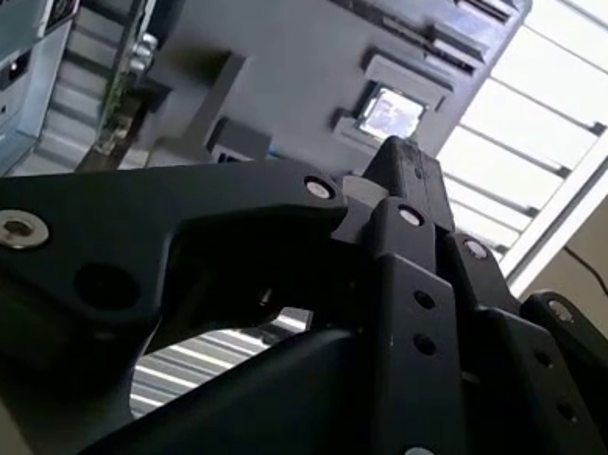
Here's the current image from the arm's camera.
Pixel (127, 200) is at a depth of 0.09m.
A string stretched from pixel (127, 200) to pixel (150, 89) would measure 0.33m.
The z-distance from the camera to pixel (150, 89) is 0.40m.
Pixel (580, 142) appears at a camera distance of 0.41m.
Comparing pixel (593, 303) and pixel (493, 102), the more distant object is pixel (593, 303).
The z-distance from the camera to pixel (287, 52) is 0.38m.
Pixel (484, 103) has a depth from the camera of 0.40m.
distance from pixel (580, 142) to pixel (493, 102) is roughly 0.07m
